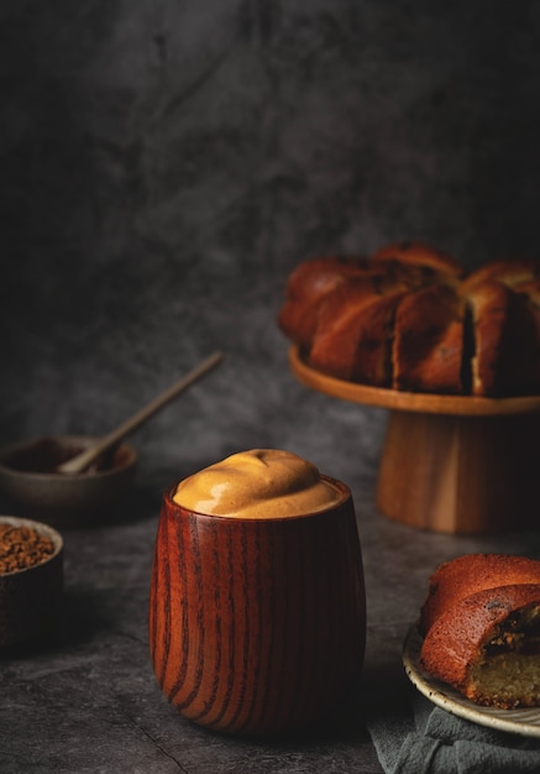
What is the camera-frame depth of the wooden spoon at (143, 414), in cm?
107.9
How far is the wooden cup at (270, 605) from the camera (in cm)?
78.4
